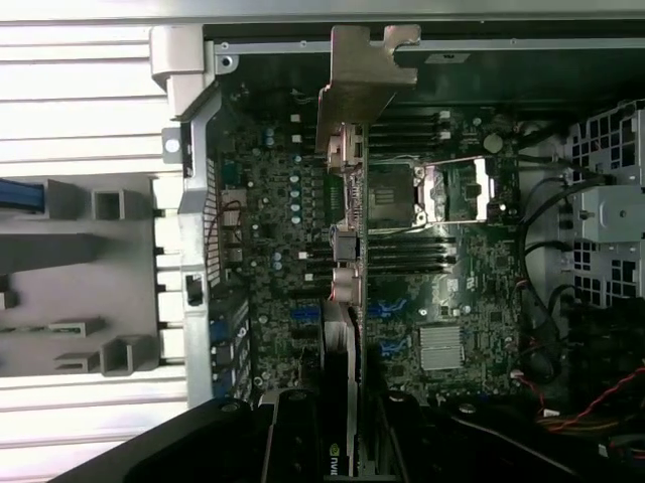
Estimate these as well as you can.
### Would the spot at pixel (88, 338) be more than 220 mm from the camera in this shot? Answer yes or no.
yes

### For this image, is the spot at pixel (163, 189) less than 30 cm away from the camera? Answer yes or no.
no

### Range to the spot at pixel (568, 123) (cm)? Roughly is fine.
42 cm

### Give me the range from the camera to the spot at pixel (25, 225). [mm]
406 mm

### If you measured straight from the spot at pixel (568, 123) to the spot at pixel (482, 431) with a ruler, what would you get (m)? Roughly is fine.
0.44 m

